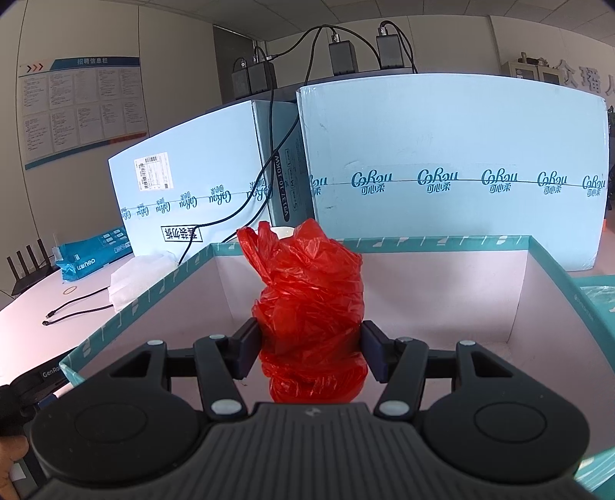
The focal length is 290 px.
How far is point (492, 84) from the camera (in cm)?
23.8
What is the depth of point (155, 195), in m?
0.497
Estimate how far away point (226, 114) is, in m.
0.361
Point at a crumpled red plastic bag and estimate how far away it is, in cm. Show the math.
Location: (308, 304)
Edges: (257, 320), (363, 301)
Apparent size = √((363 − 257)² + (320 − 301)²) = 108 px
True size ≈ 4.8 cm
Distance from the camera = focal length × true size ÷ apparent size = 290 × 4.8 ÷ 108 = 12.9 cm
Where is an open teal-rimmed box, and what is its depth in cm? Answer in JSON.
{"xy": [531, 246], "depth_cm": 17.5}
